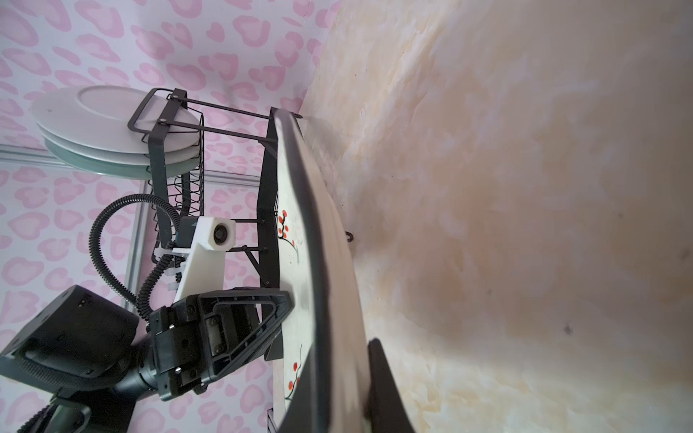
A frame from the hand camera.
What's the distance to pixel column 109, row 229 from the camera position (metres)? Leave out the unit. 0.732
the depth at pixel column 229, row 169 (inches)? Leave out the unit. 34.5
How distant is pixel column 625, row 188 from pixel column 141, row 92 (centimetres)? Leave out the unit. 58.1
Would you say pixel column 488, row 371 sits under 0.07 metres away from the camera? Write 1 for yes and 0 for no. 0
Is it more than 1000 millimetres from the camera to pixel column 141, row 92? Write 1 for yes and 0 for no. 0
